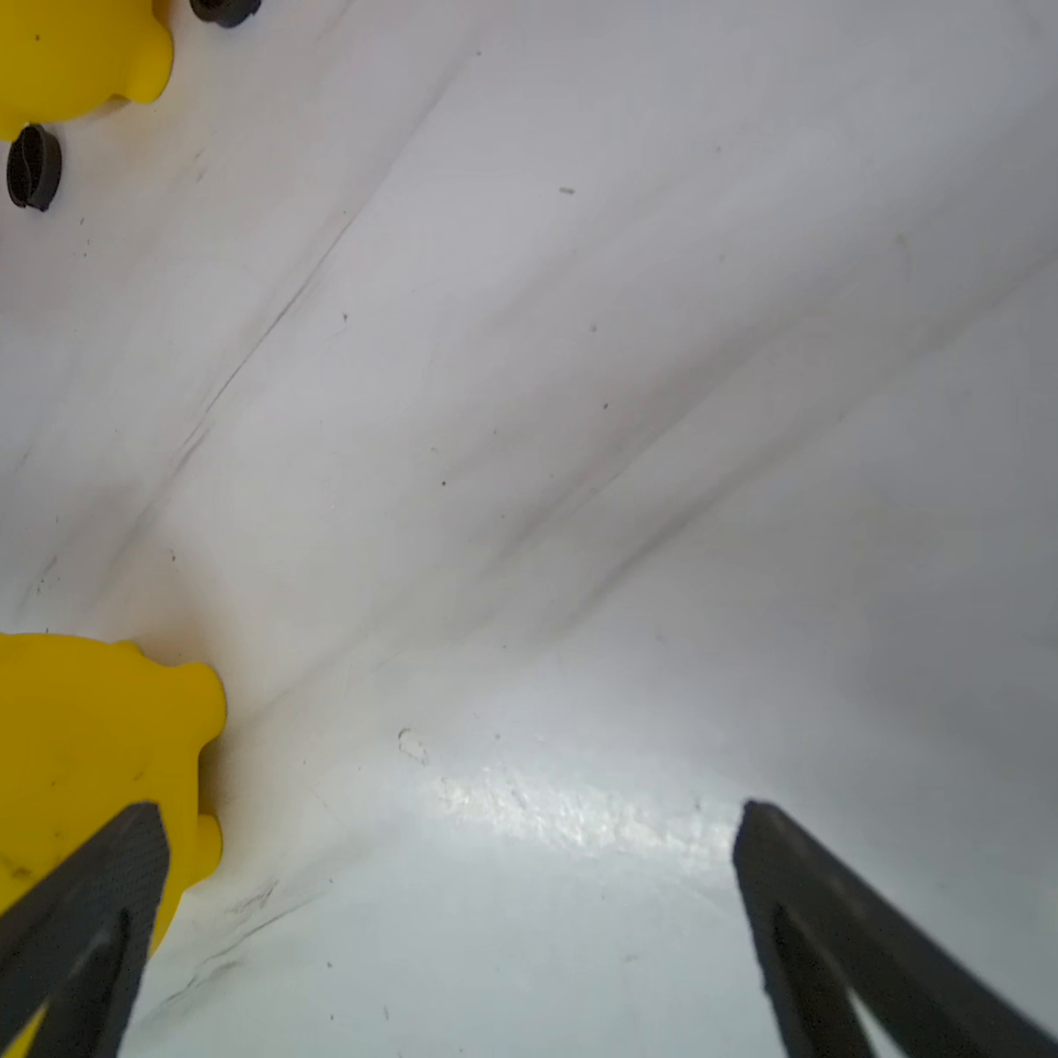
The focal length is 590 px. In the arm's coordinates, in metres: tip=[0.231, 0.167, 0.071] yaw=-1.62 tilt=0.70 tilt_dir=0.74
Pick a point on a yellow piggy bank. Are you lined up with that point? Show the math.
Yellow piggy bank: at (3, 63)
Going straight down, the gripper lands at: (577, 725)
Gap right in the image: about -0.163 m
Gap up in the image: about 0.178 m
Image right, in the arm's axes = (cos(yaw), sin(yaw)) = (cos(-1.62), sin(-1.62)) = (-0.049, -0.999)
Image up, in the arm's axes = (-sin(yaw), cos(yaw)) = (0.999, -0.049)
Move = gap right * image right + gap up * image up = -0.163 * (-0.049, -0.999) + 0.178 * (0.999, -0.049) = (0.186, 0.154) m
Goal = tip + move = (0.231, 0.167) + (0.186, 0.154) = (0.417, 0.321) m
Distance to move = sqrt(0.186^2 + 0.154^2) = 0.241 m
Lined up (within 0.02 m)? 0.241 >= 0.02, so no
